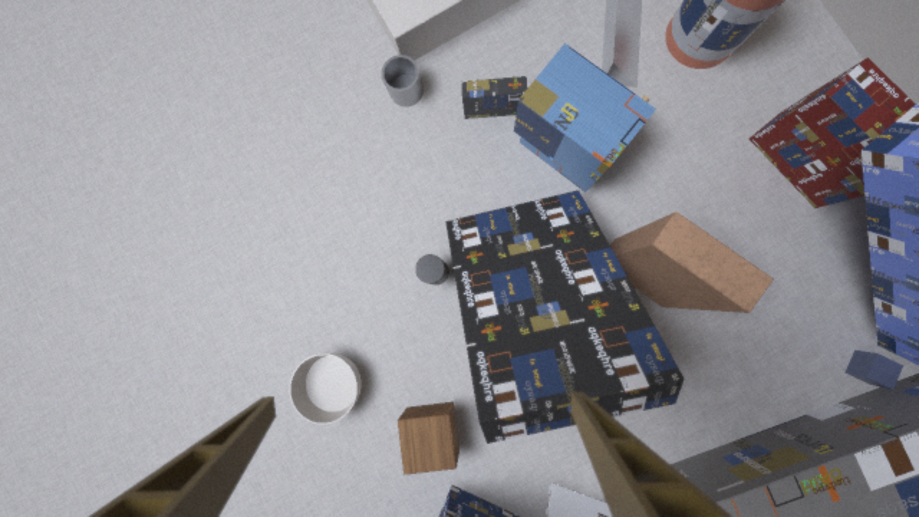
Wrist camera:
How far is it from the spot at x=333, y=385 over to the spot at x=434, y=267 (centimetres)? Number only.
16
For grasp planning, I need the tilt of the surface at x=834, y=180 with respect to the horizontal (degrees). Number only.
90
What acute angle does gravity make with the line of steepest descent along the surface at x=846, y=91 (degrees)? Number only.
90
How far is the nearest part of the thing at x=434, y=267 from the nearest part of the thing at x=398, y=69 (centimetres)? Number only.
16
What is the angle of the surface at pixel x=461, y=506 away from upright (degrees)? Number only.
0
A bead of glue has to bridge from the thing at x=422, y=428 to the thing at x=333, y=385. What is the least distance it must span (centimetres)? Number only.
4
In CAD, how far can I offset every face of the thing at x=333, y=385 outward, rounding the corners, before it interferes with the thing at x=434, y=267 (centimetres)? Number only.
10
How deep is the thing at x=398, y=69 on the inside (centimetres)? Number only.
3
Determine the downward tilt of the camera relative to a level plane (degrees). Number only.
84
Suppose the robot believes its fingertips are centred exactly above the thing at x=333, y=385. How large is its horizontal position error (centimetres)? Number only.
14
